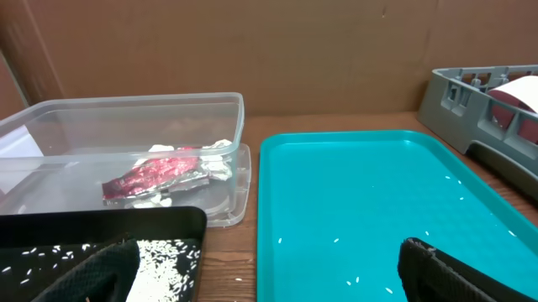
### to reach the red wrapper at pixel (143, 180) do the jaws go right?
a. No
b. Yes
a

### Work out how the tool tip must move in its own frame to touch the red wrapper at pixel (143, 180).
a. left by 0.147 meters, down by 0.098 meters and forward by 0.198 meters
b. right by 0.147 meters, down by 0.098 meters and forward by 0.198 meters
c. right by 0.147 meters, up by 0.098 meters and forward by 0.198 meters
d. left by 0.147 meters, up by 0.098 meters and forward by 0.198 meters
a

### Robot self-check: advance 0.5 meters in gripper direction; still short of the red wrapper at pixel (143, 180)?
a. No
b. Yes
a

